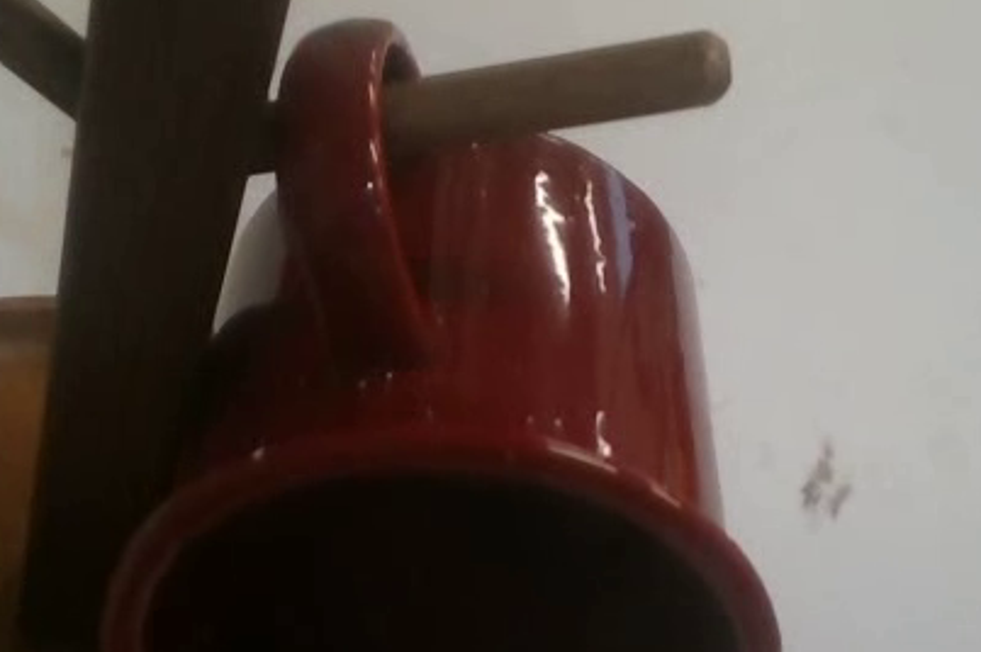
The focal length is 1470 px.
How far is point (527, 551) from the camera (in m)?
0.263
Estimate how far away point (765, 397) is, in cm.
40.4
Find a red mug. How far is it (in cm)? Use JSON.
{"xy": [436, 551], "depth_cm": 26.5}
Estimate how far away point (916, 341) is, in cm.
43.4
